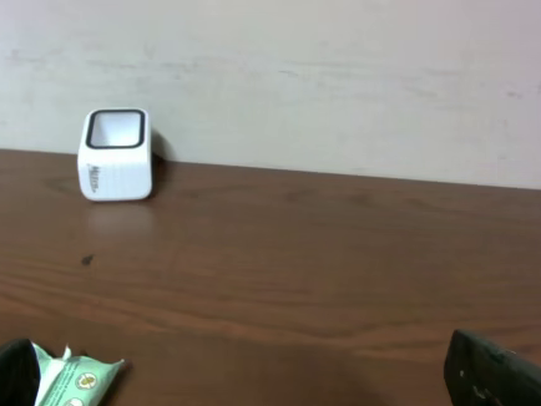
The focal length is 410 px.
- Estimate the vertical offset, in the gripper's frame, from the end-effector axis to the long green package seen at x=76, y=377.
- down 12.1 centimeters
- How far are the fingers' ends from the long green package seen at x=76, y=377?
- 19.5 centimeters
